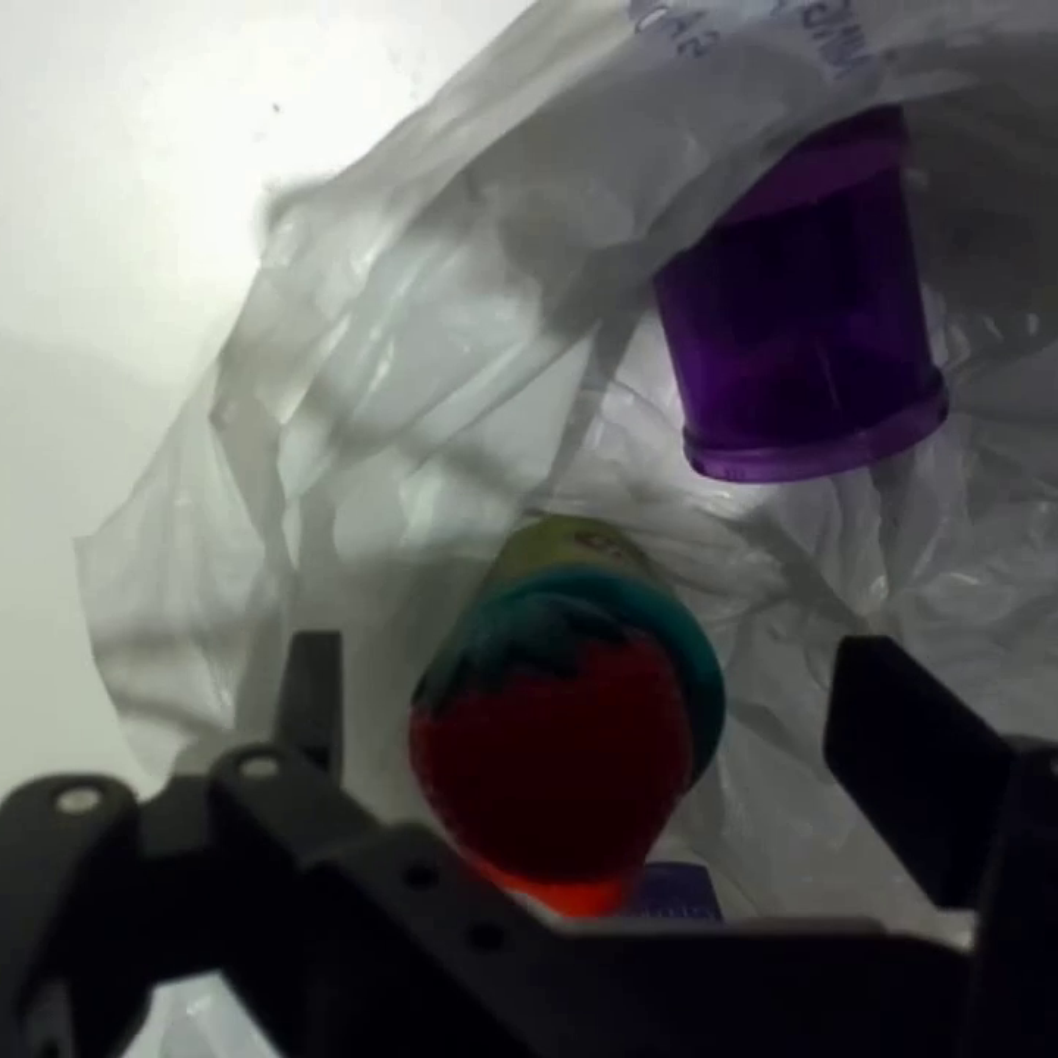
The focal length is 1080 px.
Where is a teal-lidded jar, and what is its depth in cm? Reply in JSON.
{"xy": [622, 588], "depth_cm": 18.0}
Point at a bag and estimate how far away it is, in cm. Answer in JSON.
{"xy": [418, 366], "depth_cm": 16.7}
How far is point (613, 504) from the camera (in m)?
0.22
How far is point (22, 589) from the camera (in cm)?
25.6
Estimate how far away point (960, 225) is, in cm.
20.0
